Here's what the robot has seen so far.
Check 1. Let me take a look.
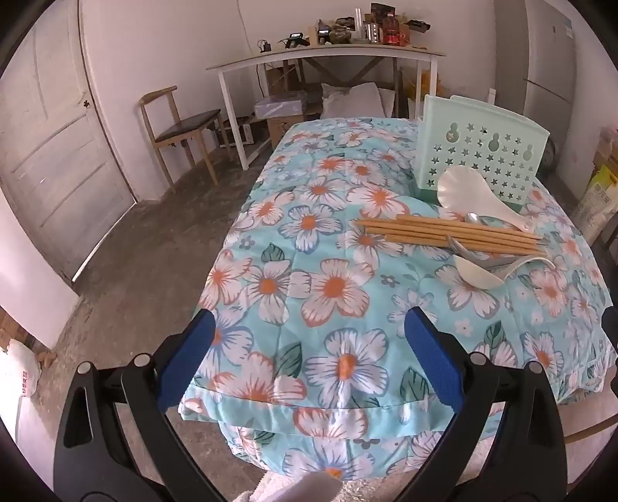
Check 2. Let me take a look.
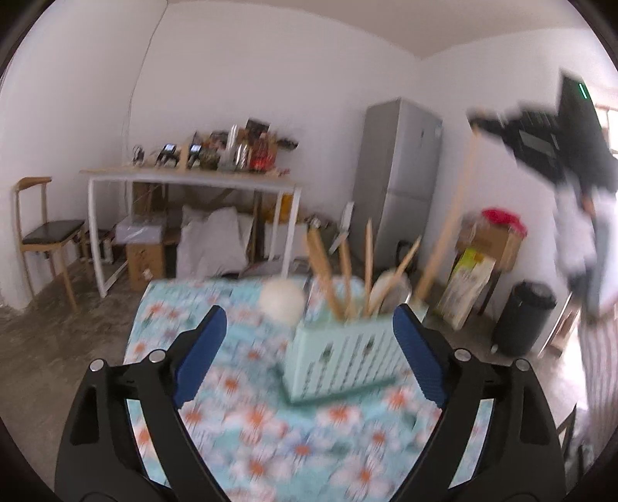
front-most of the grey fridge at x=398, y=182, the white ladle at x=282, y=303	The white ladle.
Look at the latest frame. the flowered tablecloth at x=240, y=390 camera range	25.8 cm.
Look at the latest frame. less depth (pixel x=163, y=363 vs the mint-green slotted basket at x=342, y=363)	Pixel x=163, y=363.
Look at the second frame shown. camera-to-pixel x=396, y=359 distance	30.8 cm.
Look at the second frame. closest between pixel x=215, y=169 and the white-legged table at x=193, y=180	The white-legged table at x=193, y=180.
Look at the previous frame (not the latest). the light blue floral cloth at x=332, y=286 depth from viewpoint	21.3 cm.
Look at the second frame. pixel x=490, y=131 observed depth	17.2 cm.
